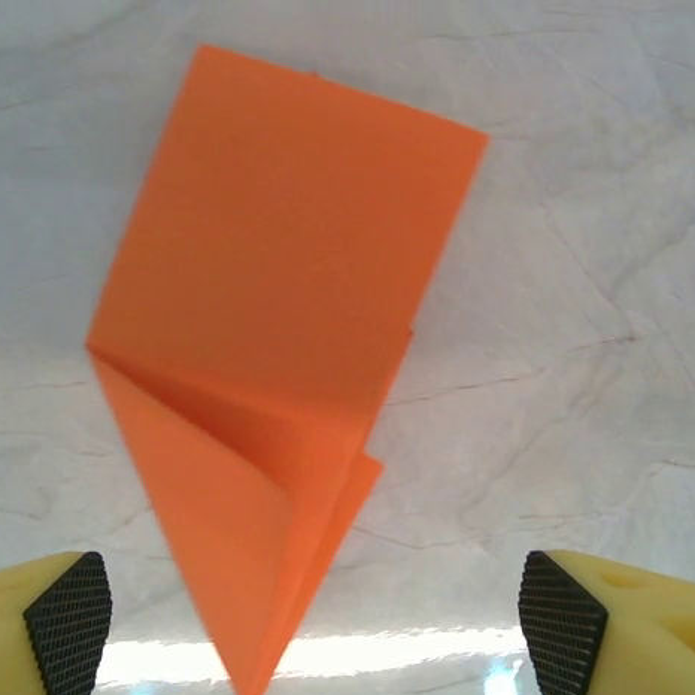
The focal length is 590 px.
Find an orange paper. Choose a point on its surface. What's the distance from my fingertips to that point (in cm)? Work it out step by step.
Where the fingertips would meet: pixel (312, 581), depth ≈ 9.3 cm
Orange paper: pixel (302, 194), depth ≈ 18.2 cm
Forward = object depth − fingertip depth = 18.2 − 9.3 = 8.9 cm
Right of the fingertips ≈ -0.3 cm
Down from the fingertips ≈ -8.6 cm
Straight-line distance = √(forward² + right² + down²) = √(8.9² + (-0.3)² + (-8.6)²) = 12.4 cm
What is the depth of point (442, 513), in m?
0.200
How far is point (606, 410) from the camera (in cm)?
20.7
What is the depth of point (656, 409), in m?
0.209
